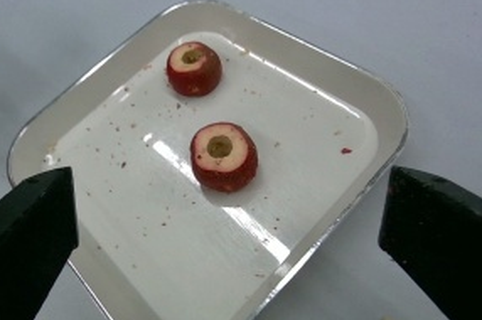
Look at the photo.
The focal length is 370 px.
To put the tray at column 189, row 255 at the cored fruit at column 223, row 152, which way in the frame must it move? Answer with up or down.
up
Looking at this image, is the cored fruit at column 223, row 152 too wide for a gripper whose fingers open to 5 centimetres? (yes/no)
no
